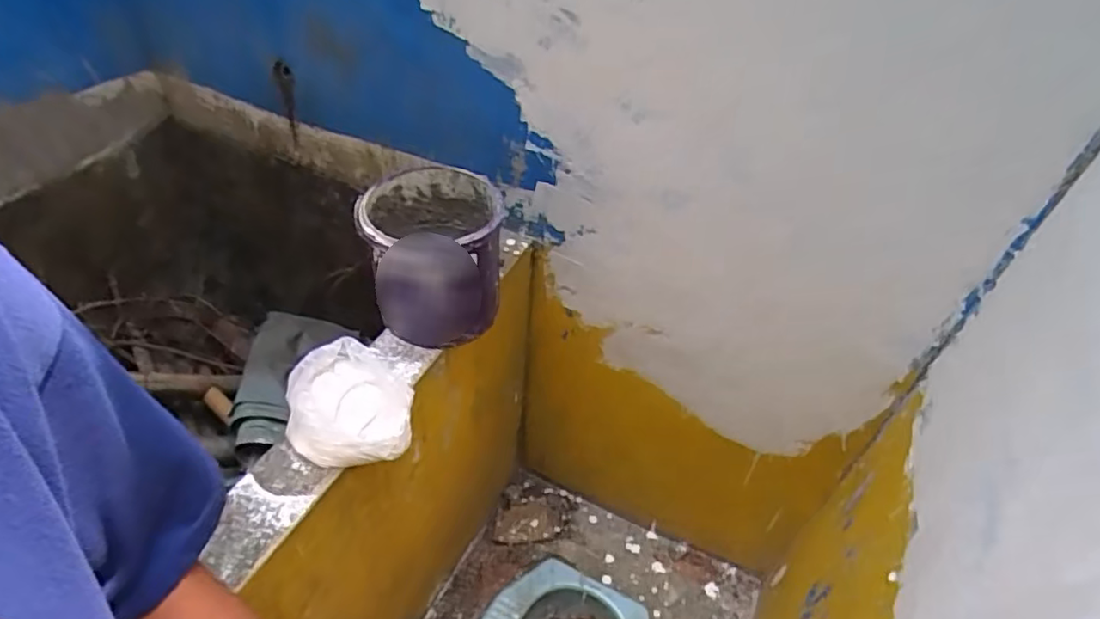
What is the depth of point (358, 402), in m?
0.739
